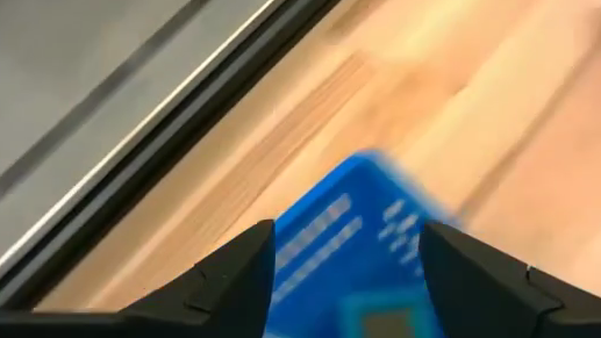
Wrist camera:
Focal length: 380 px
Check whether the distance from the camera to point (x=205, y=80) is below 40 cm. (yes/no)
yes
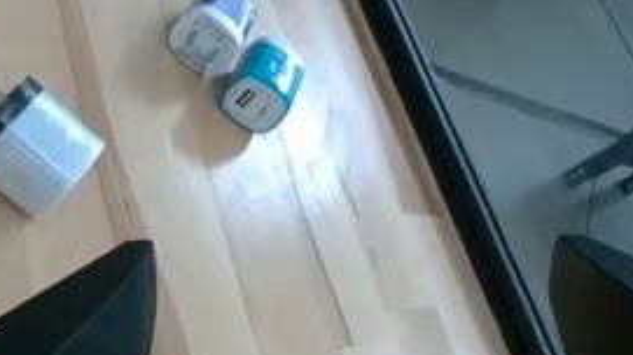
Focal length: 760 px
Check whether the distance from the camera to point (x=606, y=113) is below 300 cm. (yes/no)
no
